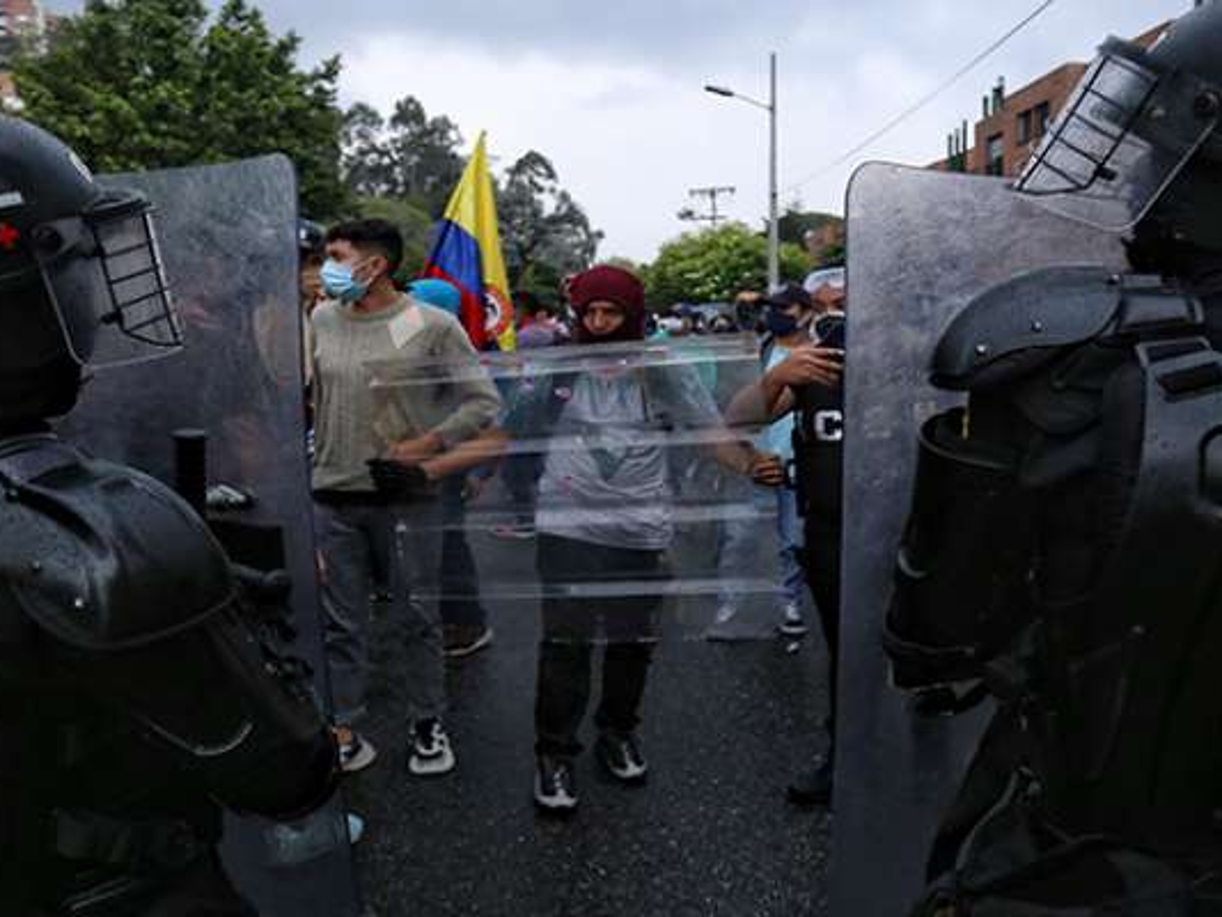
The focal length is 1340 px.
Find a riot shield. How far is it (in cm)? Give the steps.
Pixel: (608, 487)
Endpoints: (370, 381), (782, 569)
Size in the image = sqrt((782 - 370)^2 + (569 - 381)^2) = 453 px
Physical size ≈ 134.1 cm
Depth = focal length * physical size / size in the image = 1340 * 134.1 / 453 = 396.7 cm
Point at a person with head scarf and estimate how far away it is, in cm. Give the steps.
Pixel: (604, 523)
Endpoints: (572, 808), (622, 271)
Size in the image = sqrt((622 - 572)^2 + (808 - 271)^2) = 539 px
Physical size ≈ 161.9 cm
Depth = focal length * physical size / size in the image = 1340 * 161.9 / 539 = 402.5 cm
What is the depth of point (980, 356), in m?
2.298
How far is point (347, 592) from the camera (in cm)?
452.1
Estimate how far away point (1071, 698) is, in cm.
219.4
